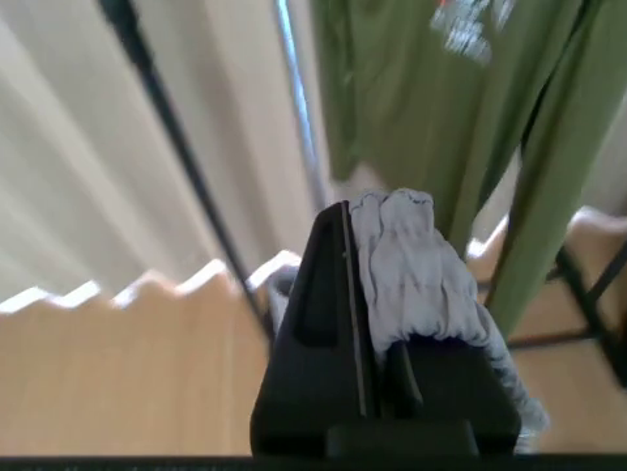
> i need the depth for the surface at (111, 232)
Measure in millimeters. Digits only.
1066
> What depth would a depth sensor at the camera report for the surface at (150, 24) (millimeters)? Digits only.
620
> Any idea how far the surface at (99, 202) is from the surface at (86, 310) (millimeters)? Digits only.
388
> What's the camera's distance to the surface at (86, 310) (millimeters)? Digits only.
1199
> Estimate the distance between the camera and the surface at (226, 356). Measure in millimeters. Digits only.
1049
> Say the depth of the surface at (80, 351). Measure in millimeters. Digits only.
1124
